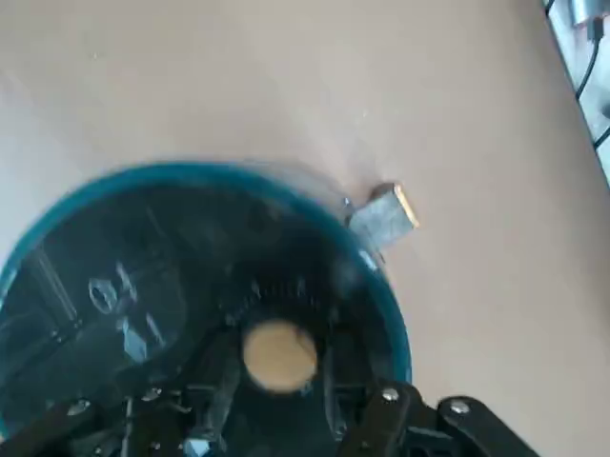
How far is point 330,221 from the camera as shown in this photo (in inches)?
6.42

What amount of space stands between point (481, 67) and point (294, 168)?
22.9 cm

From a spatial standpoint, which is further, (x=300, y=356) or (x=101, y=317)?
(x=101, y=317)

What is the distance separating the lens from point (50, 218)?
0.168 m

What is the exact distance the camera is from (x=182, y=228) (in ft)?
0.536

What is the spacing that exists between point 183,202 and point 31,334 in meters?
0.100

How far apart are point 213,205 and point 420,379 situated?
381 millimetres

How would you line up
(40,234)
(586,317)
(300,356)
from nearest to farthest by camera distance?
(300,356), (40,234), (586,317)

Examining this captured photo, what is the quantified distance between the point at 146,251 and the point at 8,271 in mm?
70

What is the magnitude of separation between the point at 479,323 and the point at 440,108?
250mm

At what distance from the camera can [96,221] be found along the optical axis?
0.543ft

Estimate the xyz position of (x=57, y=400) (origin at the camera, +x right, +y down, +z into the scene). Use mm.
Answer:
(-122, 82, 179)

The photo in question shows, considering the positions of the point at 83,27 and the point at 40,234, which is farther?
the point at 83,27

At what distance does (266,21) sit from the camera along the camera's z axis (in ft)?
1.310

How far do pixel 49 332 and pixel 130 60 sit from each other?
349 mm

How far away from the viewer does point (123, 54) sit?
41.2 centimetres

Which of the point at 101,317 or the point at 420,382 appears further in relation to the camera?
the point at 420,382

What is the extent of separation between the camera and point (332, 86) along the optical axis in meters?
0.404

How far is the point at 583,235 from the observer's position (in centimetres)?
41.0

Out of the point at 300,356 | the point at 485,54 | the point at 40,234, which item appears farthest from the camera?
the point at 485,54

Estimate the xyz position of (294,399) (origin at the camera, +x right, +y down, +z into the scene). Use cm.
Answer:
(-0.6, 7.8, 17.2)

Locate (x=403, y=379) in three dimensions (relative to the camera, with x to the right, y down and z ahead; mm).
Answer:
(44, 68, 170)

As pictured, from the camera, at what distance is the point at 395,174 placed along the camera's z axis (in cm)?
41.3
